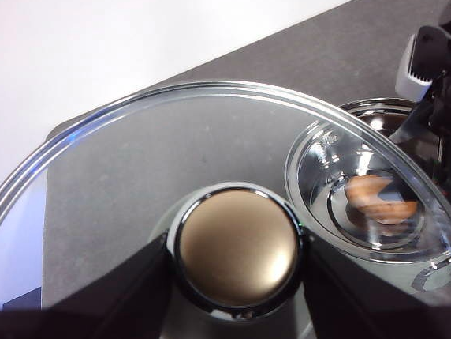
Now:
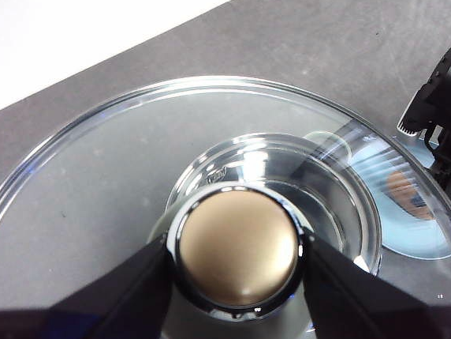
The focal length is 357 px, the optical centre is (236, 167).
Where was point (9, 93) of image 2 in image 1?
[176, 66]
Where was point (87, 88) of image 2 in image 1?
[233, 66]
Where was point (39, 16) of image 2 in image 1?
[207, 4]
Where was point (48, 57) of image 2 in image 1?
[208, 38]
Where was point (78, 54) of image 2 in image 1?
[230, 37]
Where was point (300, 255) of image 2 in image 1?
moved
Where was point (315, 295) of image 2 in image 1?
on the gripper
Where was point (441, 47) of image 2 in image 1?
out of view
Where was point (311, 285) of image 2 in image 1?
on the gripper
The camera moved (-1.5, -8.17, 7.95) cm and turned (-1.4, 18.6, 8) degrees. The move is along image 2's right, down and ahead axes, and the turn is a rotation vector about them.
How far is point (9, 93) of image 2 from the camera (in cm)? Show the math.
In image 1: (176, 66)
Lens distortion: small
Without the rotation = (176, 66) rotated by (1.4, -18.6, -8) degrees = (27, 63)
Shift in y = 63 - 93 = -30 px
Pixels from centre = 63 - 167 = -104 px
Depth = (focal length * move down - pixels from centre * move ahead) / shift = (357 * (-8.17) - (-104) * 7.95) / (-30) = (-2916.69 - (-826.8)) / (-30) = -2089.89 / (-30) = 69.7 cm
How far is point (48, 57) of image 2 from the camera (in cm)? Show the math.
In image 1: (208, 38)
Lens distortion: small
Without the rotation = (208, 38) rotated by (1.4, -18.6, -8) degrees = (62, 30)
Shift in y = 30 - 57 = -27 px
Pixels from centre = 30 - 167 = -137 px
Depth = (focal length * move down - pixels from centre * move ahead) / shift = (357 * (-8.17) - (-137) * 7.95) / (-27) = (-2916.69 - (-1089.15)) / (-27) = -1827.54 / (-27) = 67.7 cm
